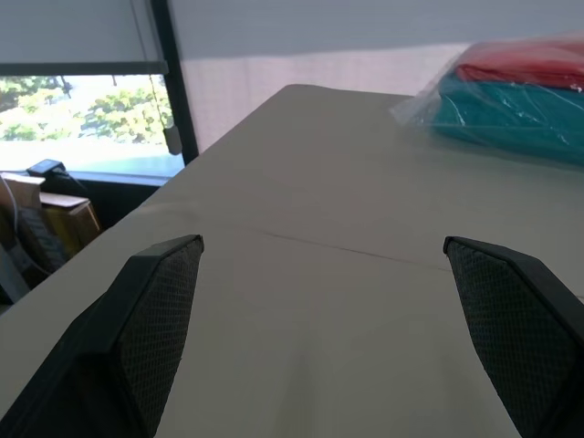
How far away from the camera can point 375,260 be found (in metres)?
0.273

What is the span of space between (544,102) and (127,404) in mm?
440

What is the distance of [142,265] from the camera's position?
0.074 metres

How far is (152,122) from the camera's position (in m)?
1.089

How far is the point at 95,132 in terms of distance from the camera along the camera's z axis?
1.202 metres

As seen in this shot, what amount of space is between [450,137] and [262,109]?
27.2 centimetres

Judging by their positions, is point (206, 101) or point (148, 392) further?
point (206, 101)

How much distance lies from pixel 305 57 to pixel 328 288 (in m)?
0.699

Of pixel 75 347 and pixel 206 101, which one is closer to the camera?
pixel 75 347

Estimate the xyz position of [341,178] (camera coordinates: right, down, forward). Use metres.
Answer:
(0.052, -0.044, 0.381)

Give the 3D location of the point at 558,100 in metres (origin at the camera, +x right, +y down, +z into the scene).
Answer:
(0.265, -0.118, 0.355)

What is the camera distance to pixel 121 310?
6.2 cm

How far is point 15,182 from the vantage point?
1.023m

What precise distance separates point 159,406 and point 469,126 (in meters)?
0.441

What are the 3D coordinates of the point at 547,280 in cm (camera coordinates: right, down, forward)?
(5.0, 1.2, 7.0)

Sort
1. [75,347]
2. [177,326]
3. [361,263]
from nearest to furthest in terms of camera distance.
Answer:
[75,347] → [177,326] → [361,263]

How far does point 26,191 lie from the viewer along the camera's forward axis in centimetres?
102.9

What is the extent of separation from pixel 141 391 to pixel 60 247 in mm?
1261

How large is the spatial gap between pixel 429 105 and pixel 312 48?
1.444 ft

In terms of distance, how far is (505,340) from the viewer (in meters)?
0.075

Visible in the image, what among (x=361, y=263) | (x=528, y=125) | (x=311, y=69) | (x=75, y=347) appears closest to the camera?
(x=75, y=347)

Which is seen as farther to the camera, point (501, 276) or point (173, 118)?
point (173, 118)

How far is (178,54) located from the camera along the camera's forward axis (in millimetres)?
911
